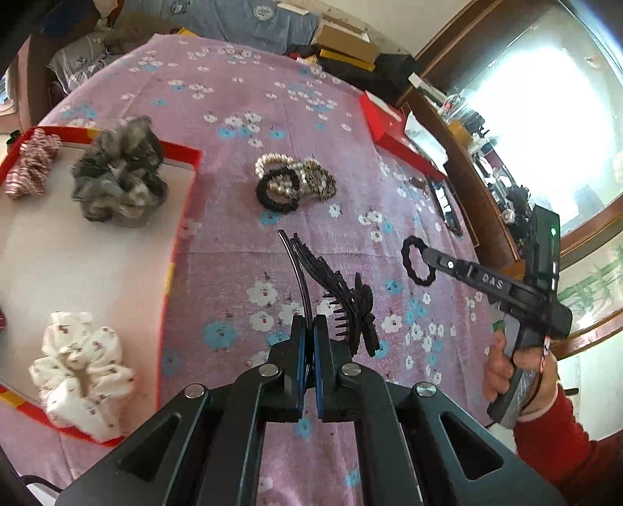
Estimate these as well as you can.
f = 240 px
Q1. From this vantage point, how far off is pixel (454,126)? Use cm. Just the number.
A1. 69

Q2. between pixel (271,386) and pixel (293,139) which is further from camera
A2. pixel (293,139)

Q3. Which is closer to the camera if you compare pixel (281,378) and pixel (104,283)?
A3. pixel (281,378)

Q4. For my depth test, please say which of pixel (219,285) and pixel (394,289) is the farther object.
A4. pixel (394,289)

